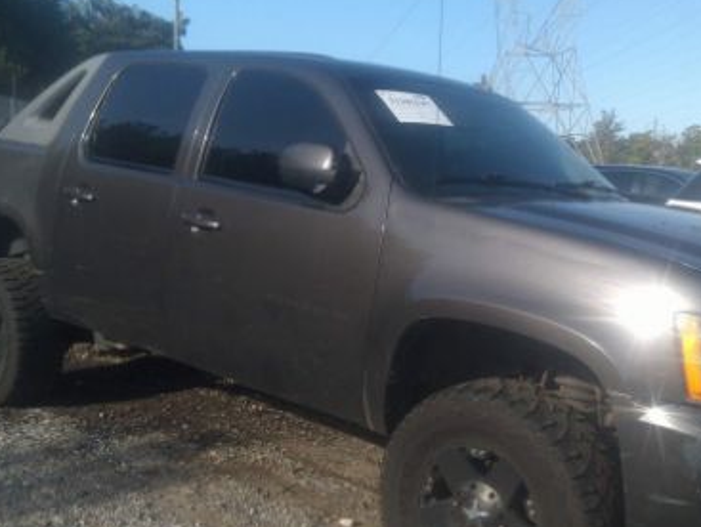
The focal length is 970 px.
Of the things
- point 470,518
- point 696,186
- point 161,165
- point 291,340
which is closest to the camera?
point 470,518

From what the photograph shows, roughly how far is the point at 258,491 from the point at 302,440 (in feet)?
2.37

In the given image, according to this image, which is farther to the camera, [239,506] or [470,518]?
[239,506]

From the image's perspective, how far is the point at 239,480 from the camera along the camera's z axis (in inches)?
172

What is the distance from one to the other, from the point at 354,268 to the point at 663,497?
4.54 ft

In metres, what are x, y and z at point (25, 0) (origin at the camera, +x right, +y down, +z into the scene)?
(-14.70, -11.92, 44.94)

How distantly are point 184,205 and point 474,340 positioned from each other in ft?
4.90

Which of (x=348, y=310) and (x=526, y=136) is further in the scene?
(x=526, y=136)

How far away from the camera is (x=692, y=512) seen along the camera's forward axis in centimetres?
271

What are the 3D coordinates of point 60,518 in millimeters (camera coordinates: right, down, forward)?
(-1160, 1022, 3922)

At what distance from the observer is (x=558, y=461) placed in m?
2.89

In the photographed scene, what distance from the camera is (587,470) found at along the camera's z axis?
2867 mm

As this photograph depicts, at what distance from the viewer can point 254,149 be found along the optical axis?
162 inches

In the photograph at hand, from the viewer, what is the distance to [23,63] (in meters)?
45.3

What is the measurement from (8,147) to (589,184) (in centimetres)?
309

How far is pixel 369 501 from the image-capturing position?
13.8 ft

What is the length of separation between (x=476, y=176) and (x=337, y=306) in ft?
2.58

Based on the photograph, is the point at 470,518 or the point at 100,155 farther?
the point at 100,155

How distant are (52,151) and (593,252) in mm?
3098

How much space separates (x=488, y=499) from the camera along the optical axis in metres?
3.12

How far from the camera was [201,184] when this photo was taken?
4.22m

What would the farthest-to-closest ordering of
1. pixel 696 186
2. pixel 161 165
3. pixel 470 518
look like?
pixel 696 186 > pixel 161 165 > pixel 470 518

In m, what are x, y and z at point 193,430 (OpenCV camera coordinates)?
(-0.81, 0.87, 5.06)
